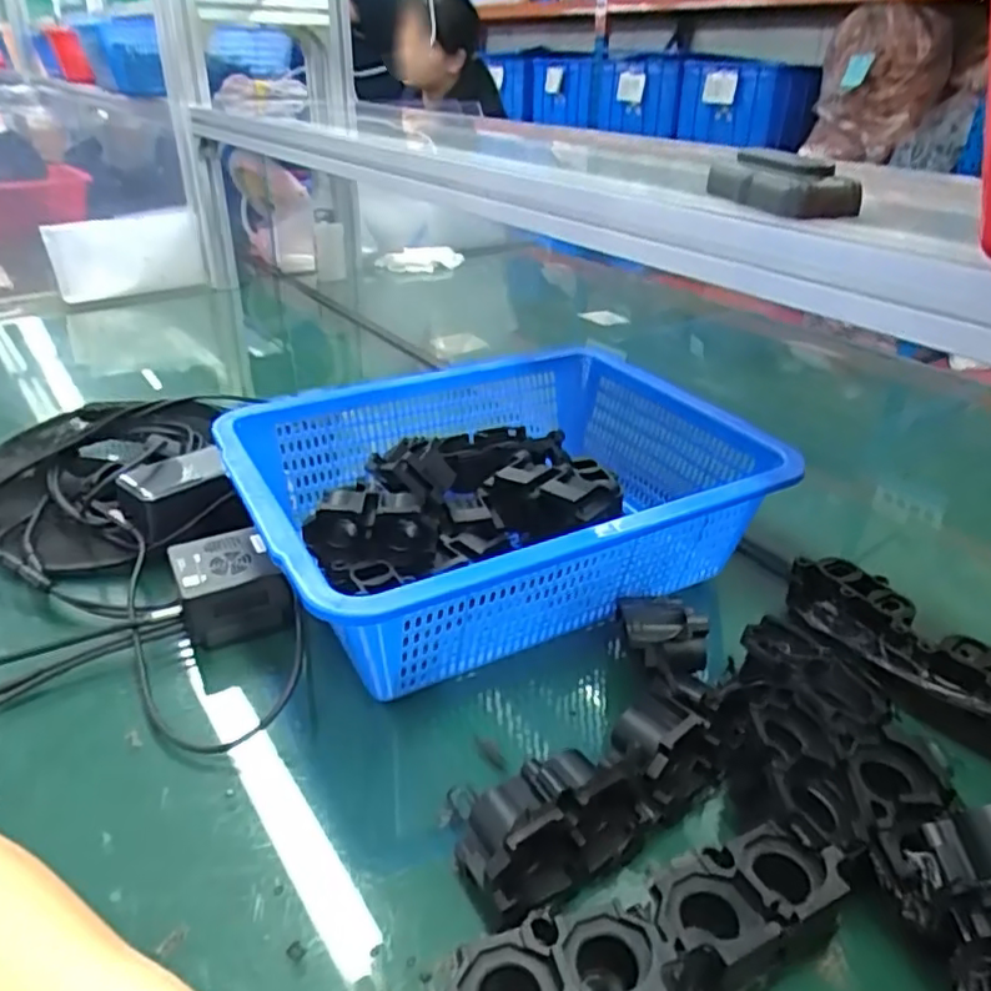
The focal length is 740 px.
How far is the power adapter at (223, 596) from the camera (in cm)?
56.7
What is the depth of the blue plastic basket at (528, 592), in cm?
61.2
